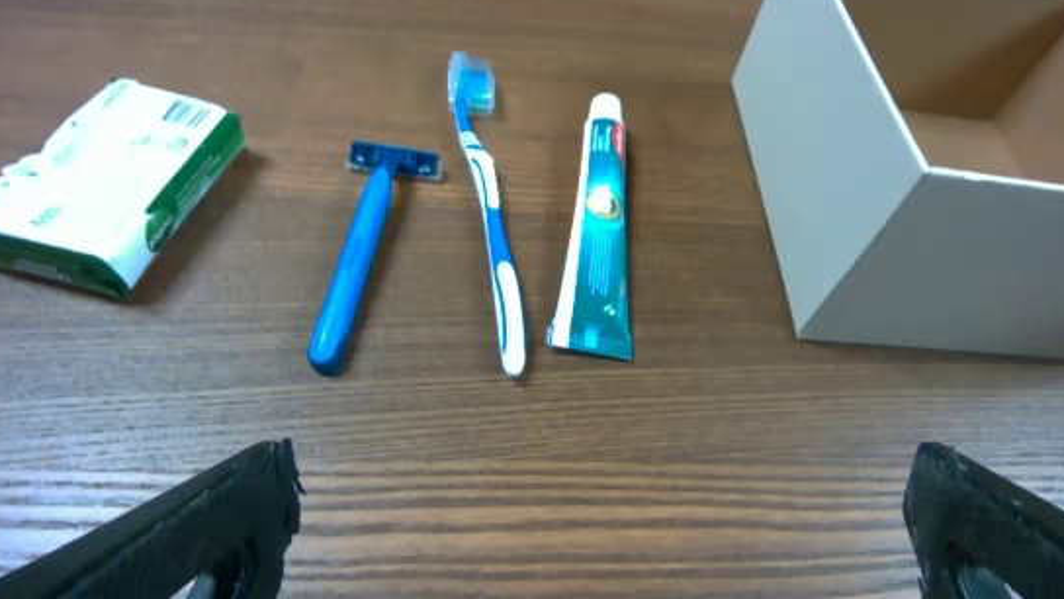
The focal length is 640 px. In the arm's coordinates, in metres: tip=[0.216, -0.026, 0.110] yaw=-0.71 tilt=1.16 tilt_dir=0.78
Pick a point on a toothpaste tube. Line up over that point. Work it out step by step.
Toothpaste tube: at (589, 327)
Spot straight below the gripper: below the picture
Error right in the picture ≈ 0.016 m
Error up in the picture ≈ 0.104 m
Picture right, in the arm's axes = (cos(yaw), sin(yaw)) = (cos(-0.71), sin(-0.71)) = (0.758, -0.652)
Picture up, in the arm's axes = (-sin(yaw), cos(yaw)) = (0.652, 0.758)
Move = error right × picture right + error up × picture up = 0.016 × (0.758, -0.652) + 0.104 × (0.652, 0.758) = (0.080, 0.068) m
Target = tip + move = (0.216, -0.026) + (0.080, 0.068) = (0.296, 0.042) m
Distance to move = √(0.080² + 0.068²) = 0.105 m
Lined up already (within 0.02 m)? 0.105 ≥ 0.02, so no
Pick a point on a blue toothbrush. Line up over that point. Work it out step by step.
Blue toothbrush: at (472, 81)
Spot straight below the gripper: below the picture
Error right in the picture ≈ -0.050 m
Error up in the picture ≈ 0.247 m
Picture right, in the arm's axes = (cos(yaw), sin(yaw)) = (cos(-0.71), sin(-0.71)) = (0.758, -0.652)
Picture up, in the arm's axes = (-sin(yaw), cos(yaw)) = (0.652, 0.758)
Move = error right × picture right + error up × picture up = -0.050 × (0.758, -0.652) + 0.247 × (0.652, 0.758) = (0.123, 0.220) m
Target = tip + move = (0.216, -0.026) + (0.123, 0.220) = (0.339, 0.194) m
Distance to move = √(0.123² + 0.220²) = 0.252 m
Lined up already (within 0.02 m)? 0.252 ≥ 0.02, so no
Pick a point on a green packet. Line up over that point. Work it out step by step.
Green packet: at (85, 208)
Spot straight below the gripper: below the picture
Error right in the picture ≈ -0.171 m
Error up in the picture ≈ 0.121 m
Picture right, in the arm's axes = (cos(yaw), sin(yaw)) = (cos(-0.71), sin(-0.71)) = (0.758, -0.652)
Picture up, in the arm's axes = (-sin(yaw), cos(yaw)) = (0.652, 0.758)
Move = error right × picture right + error up × picture up = -0.171 × (0.758, -0.652) + 0.121 × (0.652, 0.758) = (-0.051, 0.203) m
Target = tip + move = (0.216, -0.026) + (-0.051, 0.203) = (0.165, 0.177) m
Distance to move = √((-0.051)² + 0.203²) = 0.209 m
Lined up already (within 0.02 m)? 0.209 ≥ 0.02, so no
